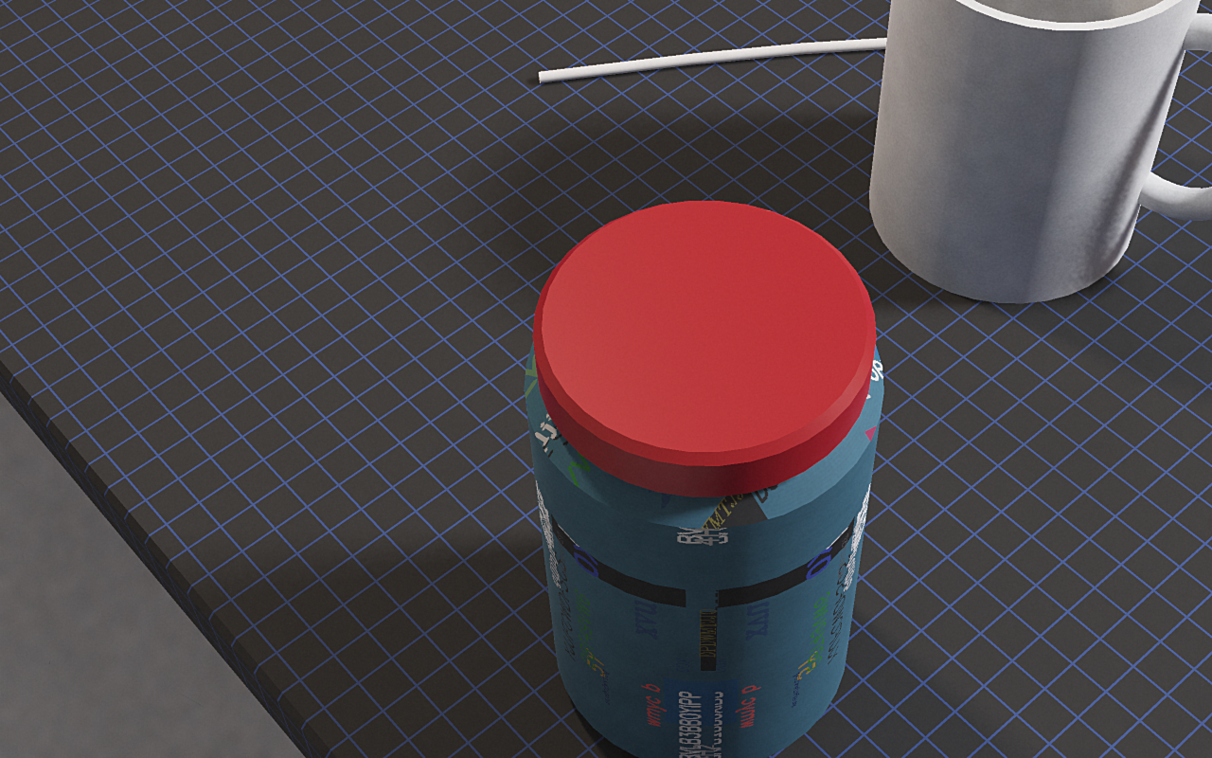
Q1. Who's farther from the camera here, the point at 668,666 or the jar at 703,474?
A1. the point at 668,666

Q2. Is the point at 875,45 in excess of 100 cm from the lens? True or false?
A2. false

Q3. How far away from the viewer does the point at 719,196 sit?
A3. approx. 58.9 cm

Q4. Now determine: the point at 620,476 or the point at 673,162, which is farther from the camera?
A4. the point at 673,162

